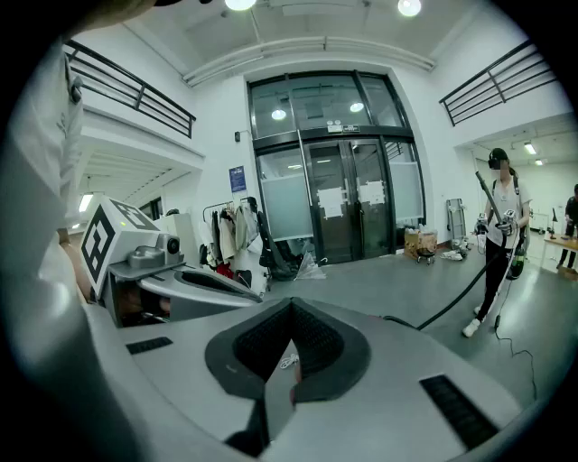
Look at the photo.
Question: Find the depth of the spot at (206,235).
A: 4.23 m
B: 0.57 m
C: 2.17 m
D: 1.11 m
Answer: C

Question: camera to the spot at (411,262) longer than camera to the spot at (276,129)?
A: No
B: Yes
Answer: A

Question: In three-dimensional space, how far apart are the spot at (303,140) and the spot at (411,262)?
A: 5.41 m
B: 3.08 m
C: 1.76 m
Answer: B

